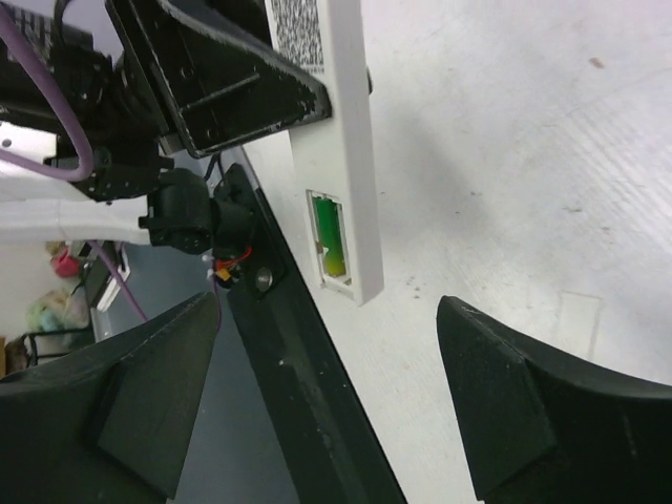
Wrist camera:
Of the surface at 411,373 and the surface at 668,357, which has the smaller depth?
the surface at 668,357
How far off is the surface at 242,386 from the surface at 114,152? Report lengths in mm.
358 mm or so.
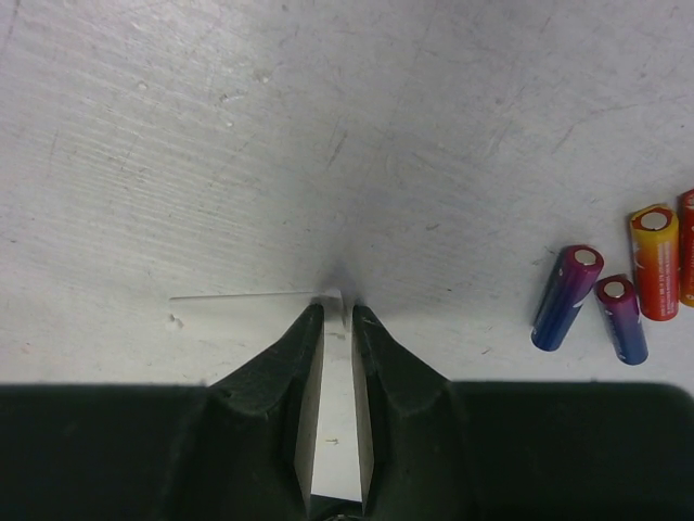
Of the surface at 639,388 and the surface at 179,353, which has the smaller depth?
the surface at 639,388
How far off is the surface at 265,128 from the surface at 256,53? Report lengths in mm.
17 mm or so.
